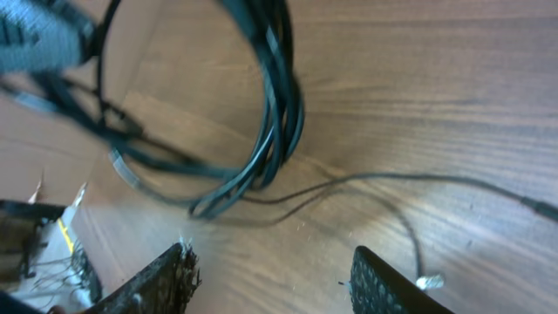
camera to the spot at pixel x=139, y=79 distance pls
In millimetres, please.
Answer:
799
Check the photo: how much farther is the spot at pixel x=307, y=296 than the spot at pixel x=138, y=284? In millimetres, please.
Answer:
279
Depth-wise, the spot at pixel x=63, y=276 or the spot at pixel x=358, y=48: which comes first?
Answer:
spot at pixel x=358, y=48
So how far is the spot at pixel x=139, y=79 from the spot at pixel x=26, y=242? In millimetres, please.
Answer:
3657
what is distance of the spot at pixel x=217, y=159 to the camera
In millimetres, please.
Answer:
510
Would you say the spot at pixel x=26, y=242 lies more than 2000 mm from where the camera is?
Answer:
Yes.
